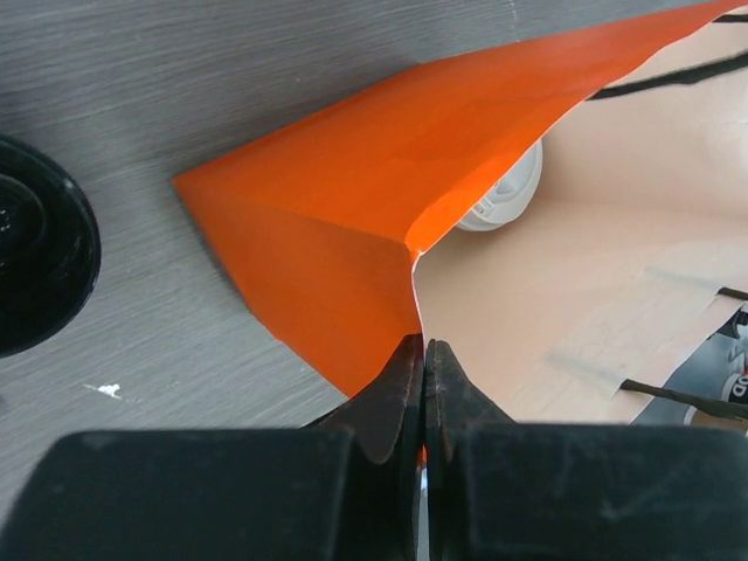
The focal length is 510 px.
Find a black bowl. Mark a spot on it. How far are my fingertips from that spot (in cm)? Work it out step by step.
Where the fingertips would meet: at (422, 344), depth ≈ 14.9 cm
Black bowl: at (16, 224), depth ≈ 26.1 cm
Forward = object depth − fingertip depth = 26.1 − 14.9 = 11.2 cm
Right of the fingertips ≈ -21.4 cm
Down from the fingertips ≈ -4.9 cm
Distance = √(forward² + right² + down²) = √(11.2² + (-21.4)² + (-4.9)²) = 24.6 cm
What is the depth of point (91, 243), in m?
0.207
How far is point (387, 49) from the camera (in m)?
0.383
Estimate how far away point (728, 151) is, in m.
0.305
